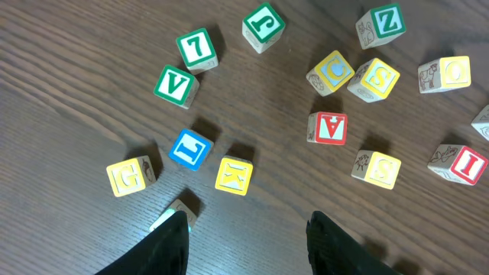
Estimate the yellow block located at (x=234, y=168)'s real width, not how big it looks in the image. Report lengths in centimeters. Around 2.9 centimeters
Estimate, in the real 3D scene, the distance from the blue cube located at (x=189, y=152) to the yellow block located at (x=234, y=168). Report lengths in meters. Around 0.045 meters
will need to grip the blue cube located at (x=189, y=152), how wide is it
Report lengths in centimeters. Around 3.0 centimeters
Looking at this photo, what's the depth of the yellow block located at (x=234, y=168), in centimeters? Around 23.1 centimeters
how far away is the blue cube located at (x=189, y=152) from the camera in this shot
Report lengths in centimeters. Around 22.9 centimeters
